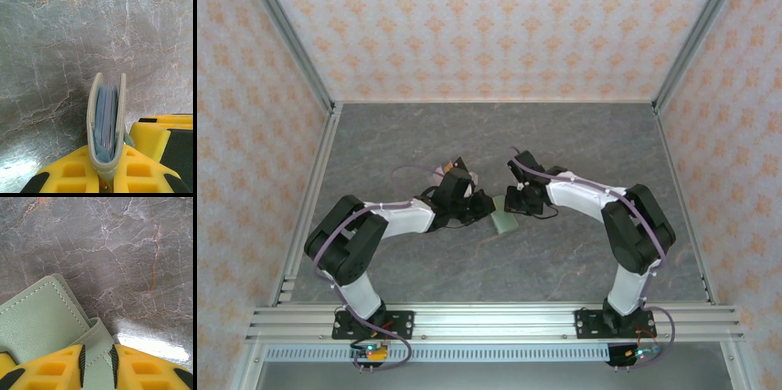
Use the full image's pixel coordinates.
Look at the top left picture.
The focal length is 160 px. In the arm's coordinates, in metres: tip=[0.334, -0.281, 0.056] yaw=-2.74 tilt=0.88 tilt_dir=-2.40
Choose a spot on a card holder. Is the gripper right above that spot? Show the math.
Card holder: pixel (106, 121)
Going straight down, the gripper lands at: (64, 135)
Offset right in the picture ≈ -0.006 m (measured in the arm's xy plane; from this camera angle, the point appears right of the landing spot)
Offset up in the picture ≈ 0.024 m
Picture right, in the arm's axes = (cos(yaw), sin(yaw)) = (cos(-2.74), sin(-2.74)) = (-0.920, -0.391)
Picture up, in the arm's axes = (-sin(yaw), cos(yaw)) = (0.391, -0.920)
Move = offset right · picture right + offset up · picture up = -0.006 · (-0.920, -0.391) + 0.024 · (0.391, -0.920) = (0.015, -0.020) m
Target = tip + move = (0.334, -0.281) + (0.015, -0.020) = (0.349, -0.301) m
Distance to move = √(0.015² + (-0.020)²) = 0.025 m
Lined up (within 0.02 m)? 0.025 ≥ 0.02, so no
